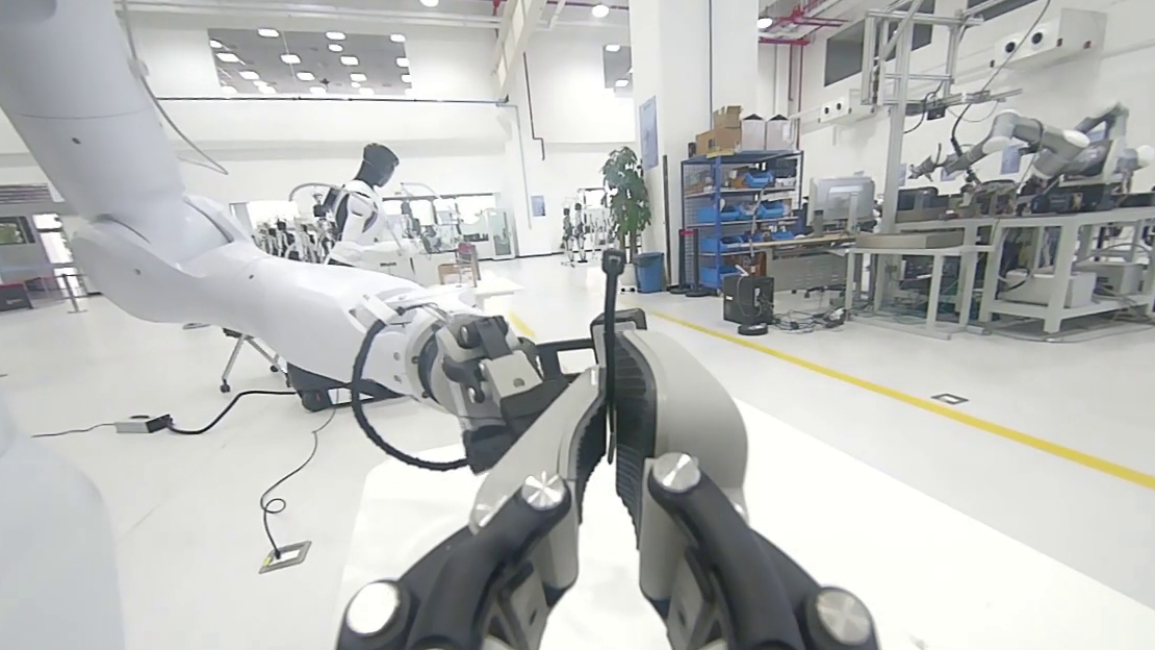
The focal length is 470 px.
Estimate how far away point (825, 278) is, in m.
4.204
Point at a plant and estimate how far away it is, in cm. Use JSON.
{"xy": [625, 190], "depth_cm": 555.7}
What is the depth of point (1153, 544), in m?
1.330
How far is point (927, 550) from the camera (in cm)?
42.5
